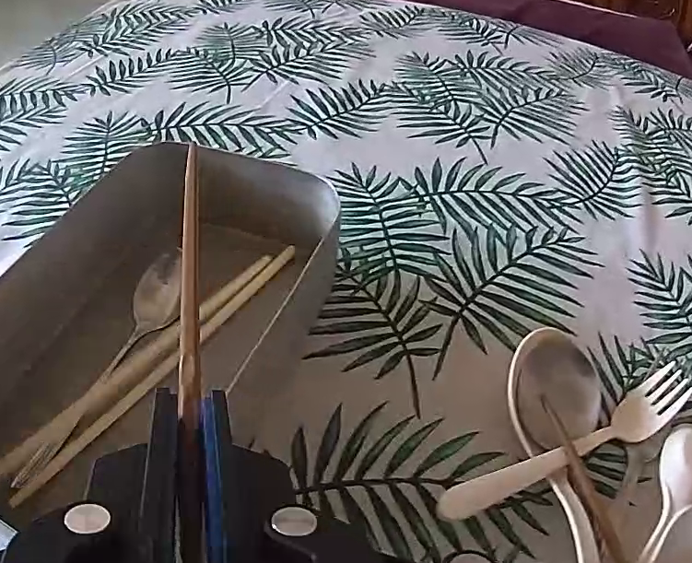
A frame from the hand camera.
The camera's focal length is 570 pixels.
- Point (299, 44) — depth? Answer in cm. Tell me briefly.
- From where the picture was taken, point (299, 44) is about 51.9 cm away.
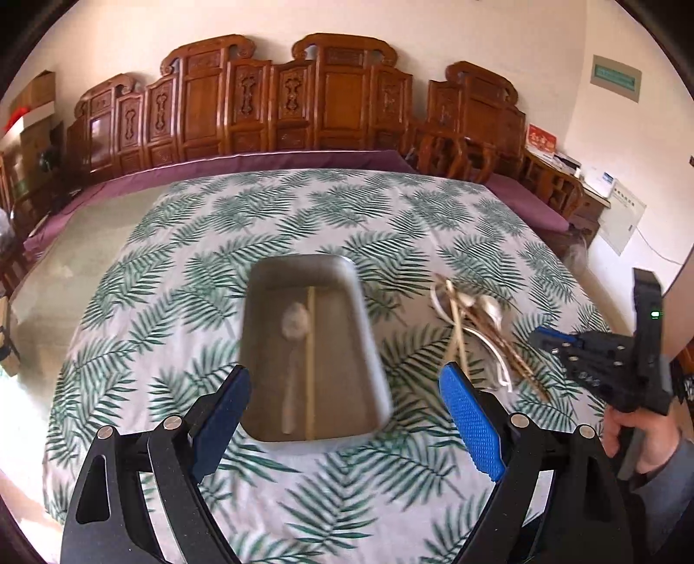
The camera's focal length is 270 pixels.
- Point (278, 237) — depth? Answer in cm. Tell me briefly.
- From where the picture was taken, point (278, 237) is about 42.4 cm away.
